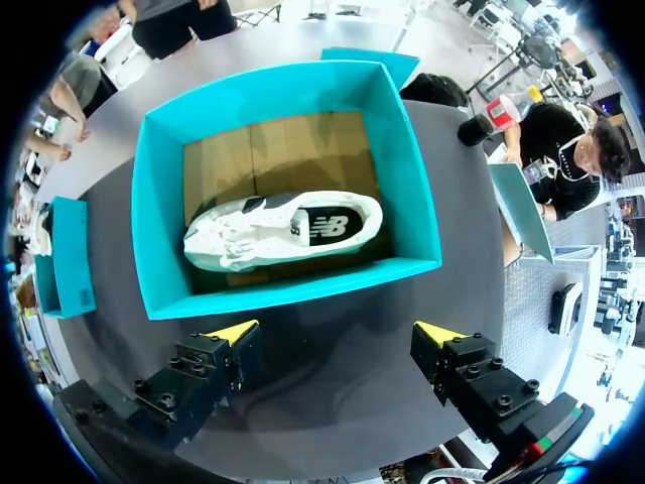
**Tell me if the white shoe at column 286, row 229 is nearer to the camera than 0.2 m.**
no

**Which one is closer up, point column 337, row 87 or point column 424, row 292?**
point column 337, row 87

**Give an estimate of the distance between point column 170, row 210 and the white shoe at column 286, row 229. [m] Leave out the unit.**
0.217

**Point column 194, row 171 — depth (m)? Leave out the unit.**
0.308

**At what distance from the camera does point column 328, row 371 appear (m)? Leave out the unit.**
0.350

